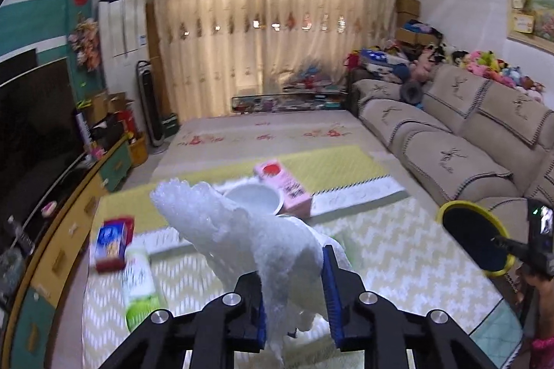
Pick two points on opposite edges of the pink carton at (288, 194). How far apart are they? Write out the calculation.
True size ≈ 12.3 cm
Endpoints: (259, 164), (309, 216)
Apparent size = sqrt((309 - 259)^2 + (216 - 164)^2) = 72 px
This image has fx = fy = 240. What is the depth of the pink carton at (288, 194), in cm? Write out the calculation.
Depth = focal length * true size / apparent size = 240 * 12.3 / 72 = 41.0 cm
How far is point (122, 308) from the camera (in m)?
0.222
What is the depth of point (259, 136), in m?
1.884
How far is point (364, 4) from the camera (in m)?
1.994
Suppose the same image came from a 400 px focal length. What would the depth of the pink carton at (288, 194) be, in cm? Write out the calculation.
Depth = focal length * true size / apparent size = 400 * 12.3 / 72 = 68.3 cm
